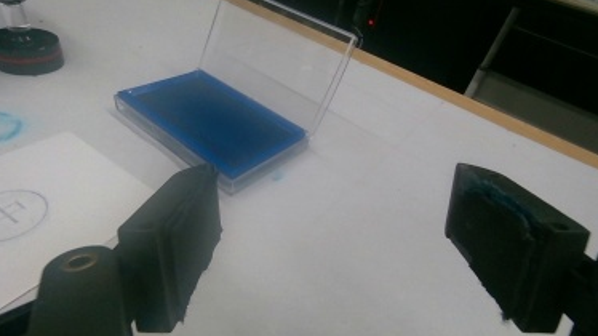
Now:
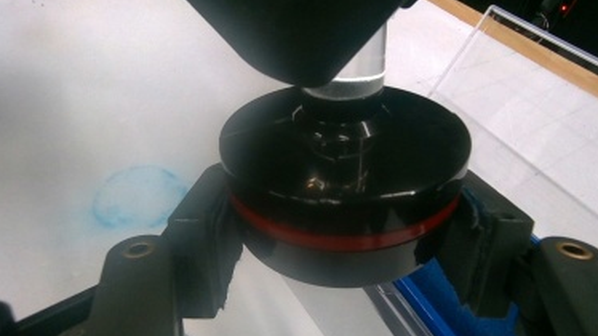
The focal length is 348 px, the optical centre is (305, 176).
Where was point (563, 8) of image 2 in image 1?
[370, 23]
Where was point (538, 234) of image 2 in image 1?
[289, 121]
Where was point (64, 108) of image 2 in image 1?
out of view
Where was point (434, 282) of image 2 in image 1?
[208, 138]
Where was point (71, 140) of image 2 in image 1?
out of view
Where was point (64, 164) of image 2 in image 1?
out of view
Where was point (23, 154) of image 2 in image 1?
out of view
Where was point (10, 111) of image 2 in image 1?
out of view
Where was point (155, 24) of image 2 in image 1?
out of view
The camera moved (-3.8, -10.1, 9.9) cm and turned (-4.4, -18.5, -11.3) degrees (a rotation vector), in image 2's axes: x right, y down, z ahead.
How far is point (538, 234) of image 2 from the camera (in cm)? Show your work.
Same point in image 1: (289, 121)
Lens distortion: small
With the camera's turn undone = (289, 121) rotated by (4.4, 18.5, 11.3) degrees = (419, 99)
Disparity in y = 99 - 234 = -135 px
Pixels from centre = 99 - 176 = -77 px
Depth = (focal length × move down - pixels from centre × move ahead) / disparity = (348 × (-10.1) - (-77) × 9.9) / (-135) = (-3514.8 - (-762.3)) / (-135) = -2752.5 / (-135) = 20.4 cm
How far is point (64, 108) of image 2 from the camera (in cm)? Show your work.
Same point in image 1: out of view, so can't triangulate
Depth ≈ 23.3 cm
